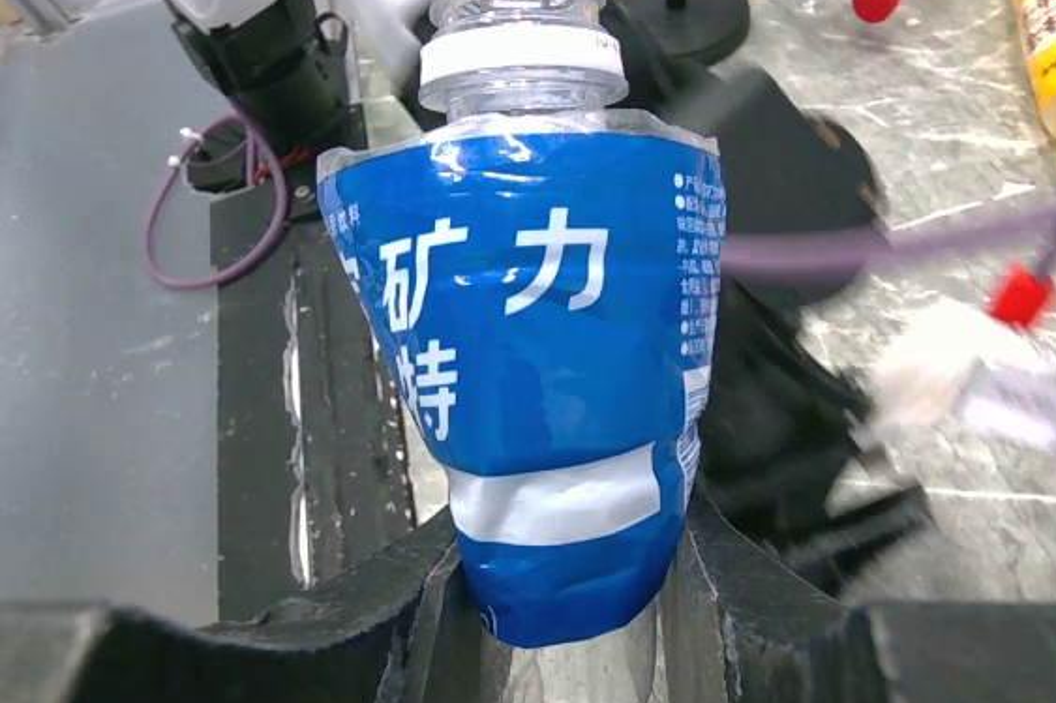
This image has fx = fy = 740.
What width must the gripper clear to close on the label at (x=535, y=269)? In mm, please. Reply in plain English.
About 45 millimetres.

